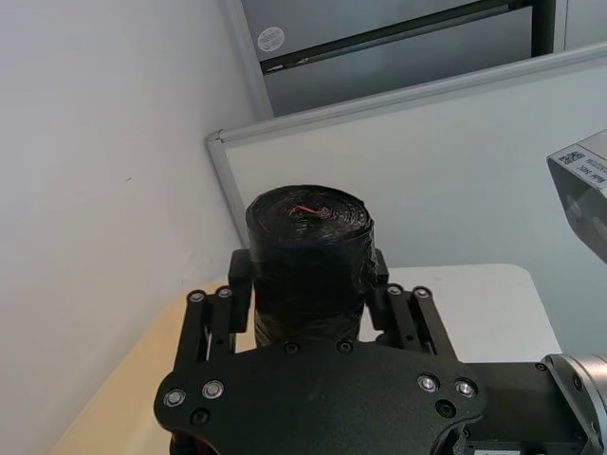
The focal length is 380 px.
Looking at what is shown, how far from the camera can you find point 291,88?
2.733 feet

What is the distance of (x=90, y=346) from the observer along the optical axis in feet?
1.425

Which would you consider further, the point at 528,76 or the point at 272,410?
the point at 528,76

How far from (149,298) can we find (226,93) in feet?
1.483

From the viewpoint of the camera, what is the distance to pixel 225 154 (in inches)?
26.95

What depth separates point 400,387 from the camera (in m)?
0.100

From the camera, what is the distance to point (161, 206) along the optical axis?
56.6cm

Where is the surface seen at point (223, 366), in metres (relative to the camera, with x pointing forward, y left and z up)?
(0.107, 0.023, -0.039)

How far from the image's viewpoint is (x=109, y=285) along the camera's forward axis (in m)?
0.466

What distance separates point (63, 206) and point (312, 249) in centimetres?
39.6

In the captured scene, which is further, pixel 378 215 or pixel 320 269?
pixel 378 215

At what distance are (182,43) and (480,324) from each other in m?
0.640

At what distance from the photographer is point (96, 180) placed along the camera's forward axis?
0.460 m

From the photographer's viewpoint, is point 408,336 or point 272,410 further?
point 408,336

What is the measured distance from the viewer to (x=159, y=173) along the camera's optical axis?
56.7 centimetres

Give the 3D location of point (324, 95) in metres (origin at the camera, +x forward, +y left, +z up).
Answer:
(0.826, -0.046, 0.302)

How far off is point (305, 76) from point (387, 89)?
178 millimetres

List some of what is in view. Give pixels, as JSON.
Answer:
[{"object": "garbage bag", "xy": [308, 238]}]
